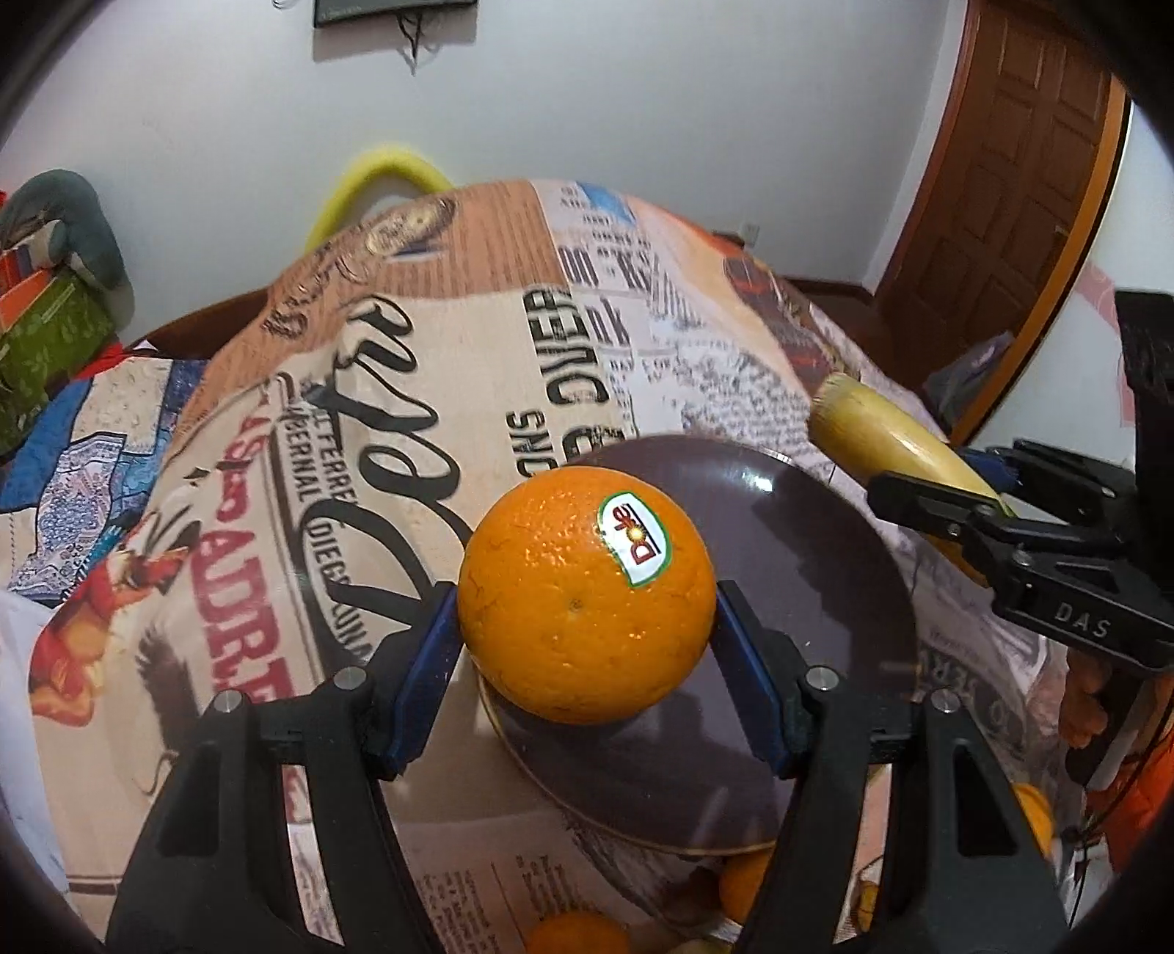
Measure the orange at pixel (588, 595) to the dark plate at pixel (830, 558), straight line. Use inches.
6.2 in

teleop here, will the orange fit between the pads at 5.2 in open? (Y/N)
Y

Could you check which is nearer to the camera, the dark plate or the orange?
the orange

